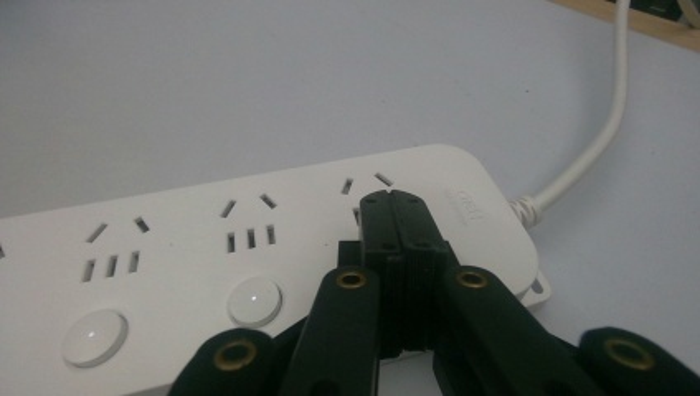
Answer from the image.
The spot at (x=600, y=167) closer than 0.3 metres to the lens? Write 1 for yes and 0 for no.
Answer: 1
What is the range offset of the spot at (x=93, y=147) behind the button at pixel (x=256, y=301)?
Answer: Around 0.089 metres.
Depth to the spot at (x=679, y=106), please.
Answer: Around 0.214 metres.
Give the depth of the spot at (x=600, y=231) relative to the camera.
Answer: Around 0.155 metres.
